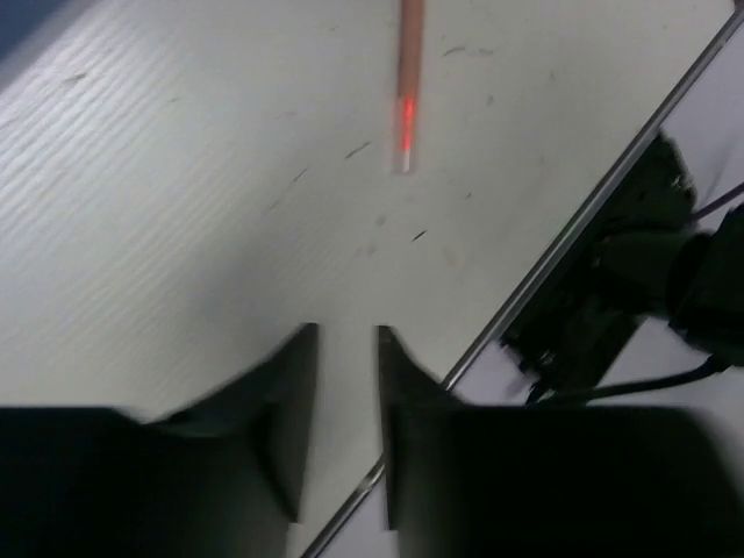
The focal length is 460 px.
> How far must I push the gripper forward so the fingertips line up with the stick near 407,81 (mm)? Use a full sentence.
In the pointing direction, the distance still to close between the jaws and the stick near 407,81 is 149 mm.
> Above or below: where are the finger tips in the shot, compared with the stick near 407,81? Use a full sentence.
The finger tips appear below the stick near 407,81 in the shot.
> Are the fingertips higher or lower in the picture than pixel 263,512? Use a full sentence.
In the picture, the fingertips appear higher than pixel 263,512.
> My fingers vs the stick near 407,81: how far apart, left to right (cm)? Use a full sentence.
The arm's lateral step to align the jaws with the stick near 407,81 is 3 cm to the right.
